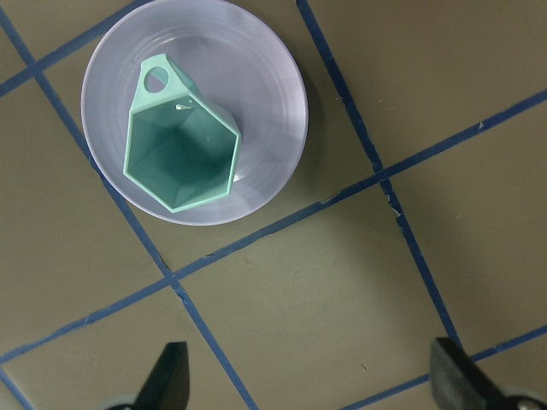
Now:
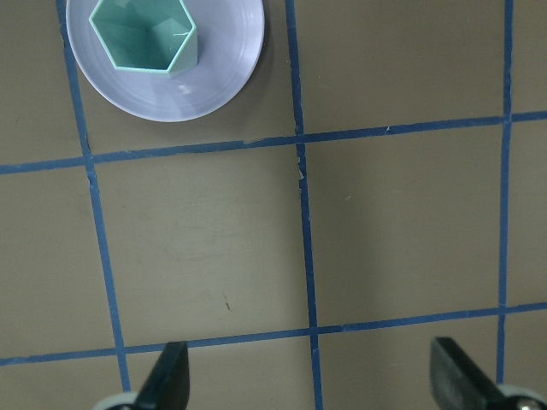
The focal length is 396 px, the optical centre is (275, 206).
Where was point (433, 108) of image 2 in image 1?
[529, 79]
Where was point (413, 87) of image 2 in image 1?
[496, 66]
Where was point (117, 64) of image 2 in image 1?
[172, 206]
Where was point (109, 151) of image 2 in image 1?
[188, 263]
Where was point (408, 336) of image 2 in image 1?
out of view
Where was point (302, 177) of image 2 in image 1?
[398, 214]
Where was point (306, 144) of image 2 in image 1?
[390, 178]
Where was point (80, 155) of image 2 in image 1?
[162, 276]
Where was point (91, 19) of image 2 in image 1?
[125, 171]
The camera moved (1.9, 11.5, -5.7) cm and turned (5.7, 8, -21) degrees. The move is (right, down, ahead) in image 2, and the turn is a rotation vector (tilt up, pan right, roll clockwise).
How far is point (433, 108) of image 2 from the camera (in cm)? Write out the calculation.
Match in image 1: (529, 79)
Lens distortion: small
Without the rotation = (529, 79) rotated by (-5.7, -8, 21) degrees = (473, 208)
Shift in y = 208 − 108 = 100 px
Pixels from centre = 208 − 206 = 2 px
Depth = (focal length × move down − pixels from centre × move ahead) ÷ shift = (396 × 11.5 − 2 × (-5.7)) ÷ 100 = (4554 − (-11.4)) ÷ 100 = 4565.4 ÷ 100 = 45.7 cm
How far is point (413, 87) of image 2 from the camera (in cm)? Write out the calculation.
Match in image 1: (496, 66)
Lens distortion: small
Without the rotation = (496, 66) rotated by (-5.7, -8, 21) degrees = (451, 186)
Shift in y = 186 − 87 = 99 px
Pixels from centre = 186 − 206 = -20 px
Depth = (focal length × move down − pixels from centre × move ahead) ÷ shift = (396 × 11.5 − (-20) × (-5.7)) ÷ 99 = (4554 − 114) ÷ 99 = 4440 ÷ 99 = 44.8 cm
